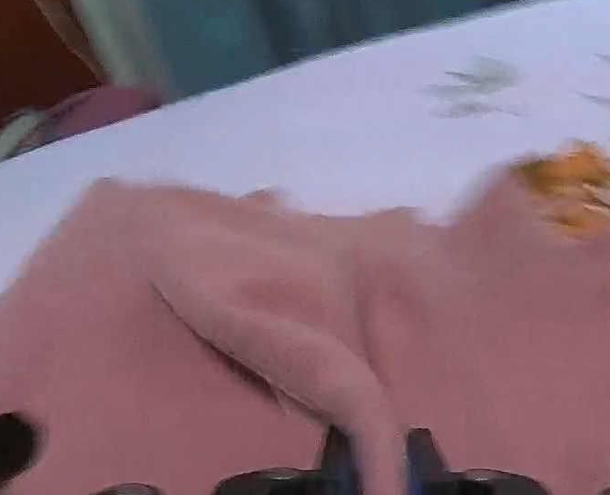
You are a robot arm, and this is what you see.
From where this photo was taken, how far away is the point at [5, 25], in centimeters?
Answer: 145.5 centimeters.
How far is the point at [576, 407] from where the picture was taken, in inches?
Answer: 6.0 inches.
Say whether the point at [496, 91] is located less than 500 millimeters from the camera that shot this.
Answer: yes
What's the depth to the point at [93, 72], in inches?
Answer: Roughly 58.3 inches.
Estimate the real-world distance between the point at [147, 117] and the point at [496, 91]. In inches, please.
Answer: I get 11.0 inches.
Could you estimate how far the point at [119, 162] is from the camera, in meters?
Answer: Maybe 0.451 meters.
